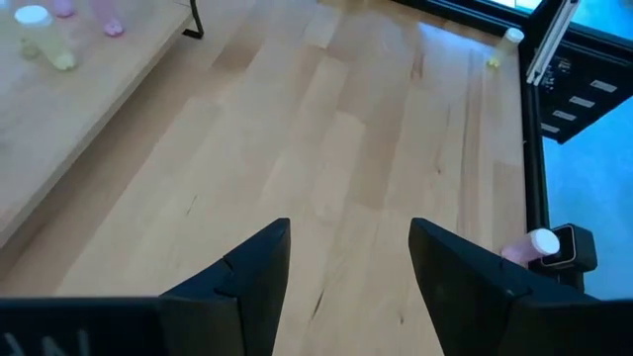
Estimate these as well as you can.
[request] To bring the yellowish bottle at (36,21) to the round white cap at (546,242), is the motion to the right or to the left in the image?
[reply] right
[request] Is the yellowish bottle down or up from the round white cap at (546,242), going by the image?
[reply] up
